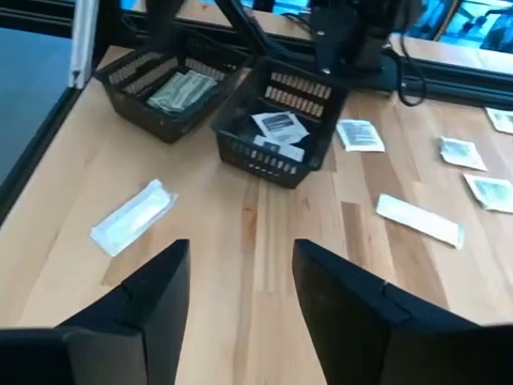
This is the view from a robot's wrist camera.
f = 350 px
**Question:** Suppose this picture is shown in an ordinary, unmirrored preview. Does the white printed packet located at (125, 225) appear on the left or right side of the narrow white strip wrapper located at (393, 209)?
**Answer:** Left

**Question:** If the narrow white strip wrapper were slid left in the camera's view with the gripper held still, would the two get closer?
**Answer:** Yes

